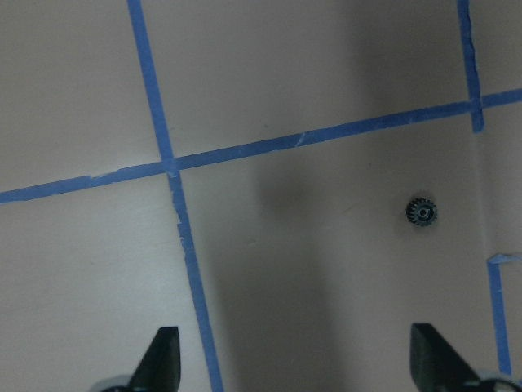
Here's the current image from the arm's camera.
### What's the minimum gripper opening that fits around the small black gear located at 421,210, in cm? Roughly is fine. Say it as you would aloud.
two centimetres

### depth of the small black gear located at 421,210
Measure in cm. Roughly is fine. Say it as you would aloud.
thirty centimetres

